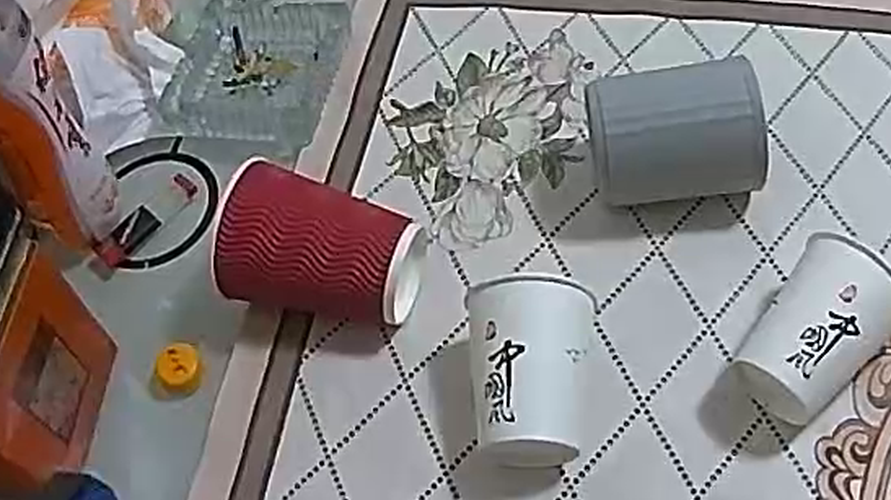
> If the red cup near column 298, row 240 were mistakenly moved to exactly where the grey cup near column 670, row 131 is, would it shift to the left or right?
right
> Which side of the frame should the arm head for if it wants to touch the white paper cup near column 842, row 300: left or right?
right
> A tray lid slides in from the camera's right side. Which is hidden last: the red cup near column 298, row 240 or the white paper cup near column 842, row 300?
the red cup
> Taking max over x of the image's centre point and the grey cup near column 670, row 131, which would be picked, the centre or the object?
the object
